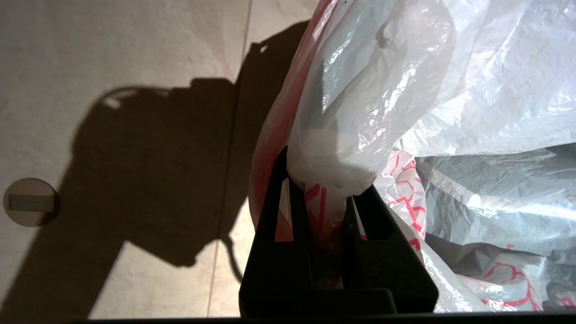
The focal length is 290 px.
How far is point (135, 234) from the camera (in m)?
0.364
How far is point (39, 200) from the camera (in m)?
0.345
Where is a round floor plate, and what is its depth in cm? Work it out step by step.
Position in the image: (31, 201)
Opposite edges: (31, 177), (31, 227)
Size in pixels = 227 - 177 = 50 px
Real size ~ 6.0 cm
Distance = focal length * real size / size in pixels = 290 * 6.0 / 50 = 34.8 cm
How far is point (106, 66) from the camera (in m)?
0.342
